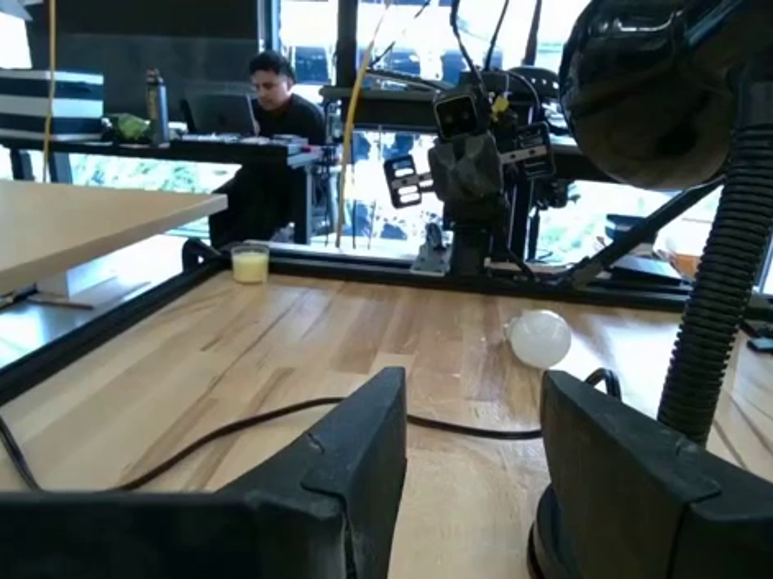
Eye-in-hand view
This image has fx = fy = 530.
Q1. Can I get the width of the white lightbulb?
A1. approx. 6.3 centimeters

